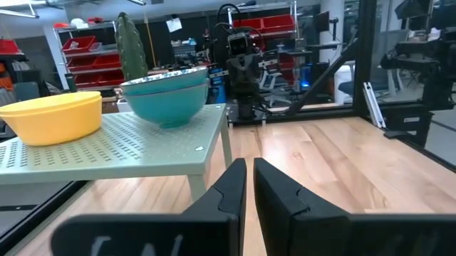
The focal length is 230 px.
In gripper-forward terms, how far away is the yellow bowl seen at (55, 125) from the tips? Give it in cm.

17.5 cm.

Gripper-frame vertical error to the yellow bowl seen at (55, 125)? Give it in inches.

Down 1.5 in.

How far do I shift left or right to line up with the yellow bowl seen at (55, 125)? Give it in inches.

Left 9.0 in.

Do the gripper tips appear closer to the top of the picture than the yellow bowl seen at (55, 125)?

No.

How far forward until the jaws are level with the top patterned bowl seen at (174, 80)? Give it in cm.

16.9 cm.

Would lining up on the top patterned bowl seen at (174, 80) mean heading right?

No.

